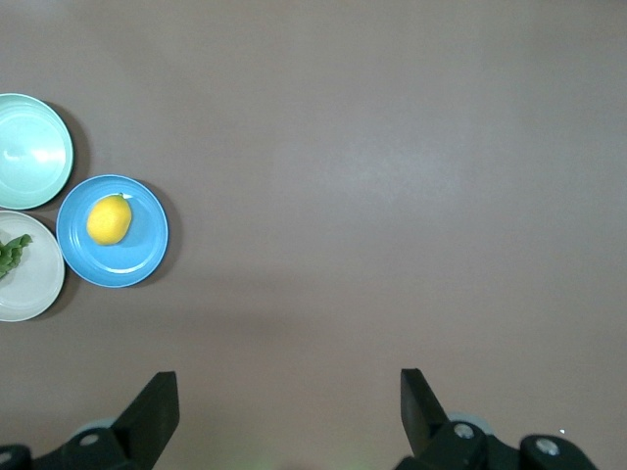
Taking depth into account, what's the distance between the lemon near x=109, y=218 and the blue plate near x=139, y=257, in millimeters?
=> Approx. 88 mm
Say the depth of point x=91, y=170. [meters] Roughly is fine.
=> Approx. 0.67 m
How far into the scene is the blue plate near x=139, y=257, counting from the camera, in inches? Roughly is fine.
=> Approx. 26 in
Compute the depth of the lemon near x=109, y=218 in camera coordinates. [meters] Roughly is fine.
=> Approx. 0.62 m
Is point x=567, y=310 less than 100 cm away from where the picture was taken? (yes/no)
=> Yes
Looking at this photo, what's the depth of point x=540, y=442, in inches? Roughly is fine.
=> Approx. 4 in
